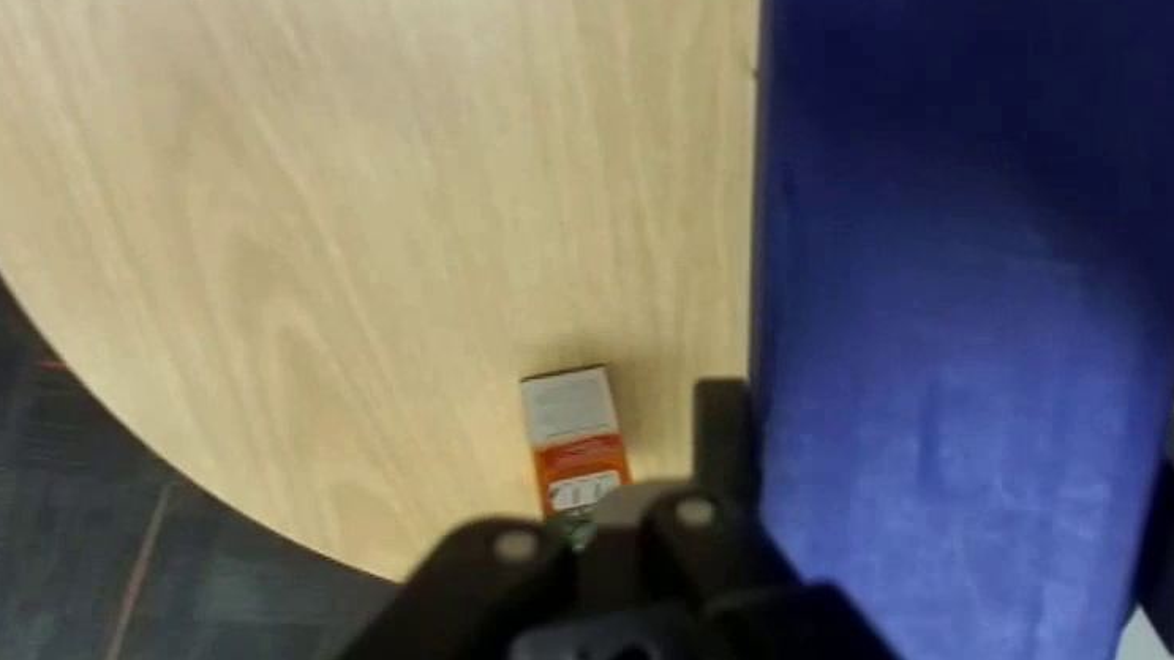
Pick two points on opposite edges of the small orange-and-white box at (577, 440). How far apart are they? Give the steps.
Actual span ≈ 4.8 cm
Endpoints: (532, 450), (620, 431)
Span in pixels = √((620 − 532)² + (450 − 431)²) = 90 px
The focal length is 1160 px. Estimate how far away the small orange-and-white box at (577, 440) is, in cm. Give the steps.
Depth = focal length × actual span / span in pixels = 1160 × 4.8 / 90 = 61.9 cm
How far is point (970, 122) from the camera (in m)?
0.124
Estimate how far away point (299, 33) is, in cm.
50.2
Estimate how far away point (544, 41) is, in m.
0.535
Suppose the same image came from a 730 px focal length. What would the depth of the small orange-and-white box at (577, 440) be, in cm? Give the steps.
Depth = focal length × actual span / span in pixels = 730 × 4.8 / 90 = 38.9 cm
